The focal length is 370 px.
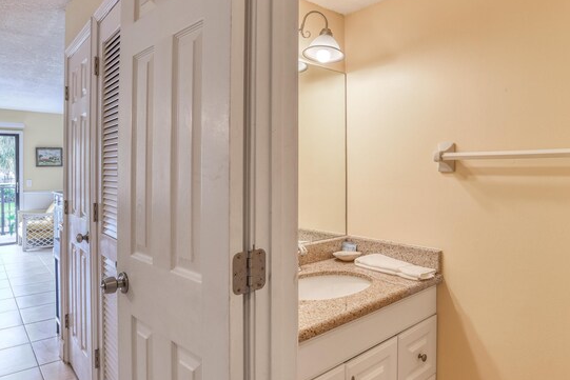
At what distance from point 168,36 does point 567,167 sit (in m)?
1.50

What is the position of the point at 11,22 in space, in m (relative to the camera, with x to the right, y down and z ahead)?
(-1.98, -1.21, 2.60)

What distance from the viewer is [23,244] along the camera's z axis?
19.4 feet

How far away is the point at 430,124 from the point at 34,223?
6.44 metres

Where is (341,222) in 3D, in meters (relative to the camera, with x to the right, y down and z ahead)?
(0.33, 0.19, 2.22)

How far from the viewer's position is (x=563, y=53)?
4.85ft

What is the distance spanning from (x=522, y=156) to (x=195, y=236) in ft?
4.33

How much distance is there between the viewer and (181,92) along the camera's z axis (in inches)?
36.7

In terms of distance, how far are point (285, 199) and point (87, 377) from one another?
200 cm

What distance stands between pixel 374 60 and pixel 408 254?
1056 millimetres

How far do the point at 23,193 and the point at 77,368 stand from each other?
5.43 metres

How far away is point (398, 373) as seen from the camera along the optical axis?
1.55 metres

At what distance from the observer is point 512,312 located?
1.61 meters

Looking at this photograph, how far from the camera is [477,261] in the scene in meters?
1.71

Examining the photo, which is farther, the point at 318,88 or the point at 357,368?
the point at 318,88

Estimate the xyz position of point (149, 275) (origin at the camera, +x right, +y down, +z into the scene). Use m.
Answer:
(-0.39, 0.25, 1.06)

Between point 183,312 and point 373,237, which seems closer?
point 183,312

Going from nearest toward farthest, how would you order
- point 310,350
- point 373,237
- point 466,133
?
point 310,350, point 466,133, point 373,237

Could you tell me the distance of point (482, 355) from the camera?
1.70 meters

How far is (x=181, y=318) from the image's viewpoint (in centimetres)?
93

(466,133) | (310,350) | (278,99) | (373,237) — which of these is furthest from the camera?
(373,237)

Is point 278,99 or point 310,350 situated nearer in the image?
point 278,99

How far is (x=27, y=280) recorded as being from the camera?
437 centimetres
